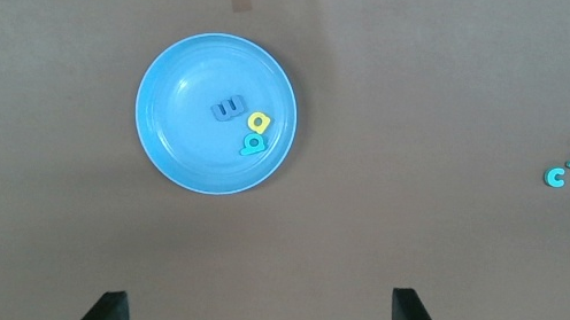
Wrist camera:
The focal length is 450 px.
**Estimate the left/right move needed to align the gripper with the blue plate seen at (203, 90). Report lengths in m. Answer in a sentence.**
Laterally, the blue plate seen at (203, 90) lies away from the gripper tips by 0.100 m left.

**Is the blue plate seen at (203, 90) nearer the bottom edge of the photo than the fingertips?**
No.

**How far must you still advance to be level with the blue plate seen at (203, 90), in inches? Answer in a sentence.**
The along-axis distance from the fingertips to the blue plate seen at (203, 90) works out to 16.0 in.

